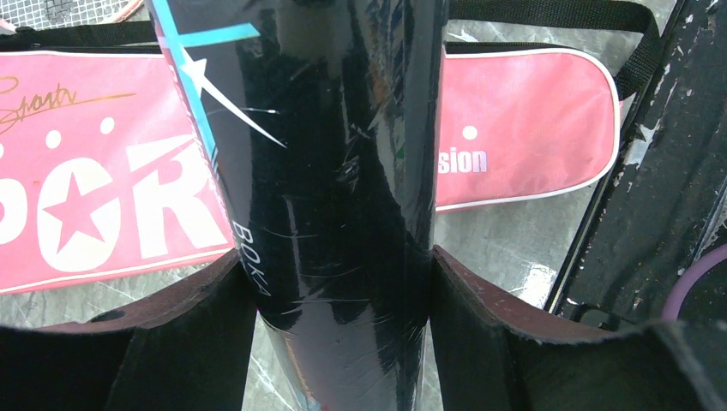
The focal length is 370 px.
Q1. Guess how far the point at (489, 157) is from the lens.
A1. 26.2 centimeters

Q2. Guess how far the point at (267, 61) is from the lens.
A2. 6.6 centimeters

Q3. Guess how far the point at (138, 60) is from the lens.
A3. 33.4 centimeters

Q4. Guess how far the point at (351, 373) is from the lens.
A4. 11.9 centimeters

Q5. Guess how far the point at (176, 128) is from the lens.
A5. 32.4 centimeters

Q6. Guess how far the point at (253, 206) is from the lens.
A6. 8.7 centimeters

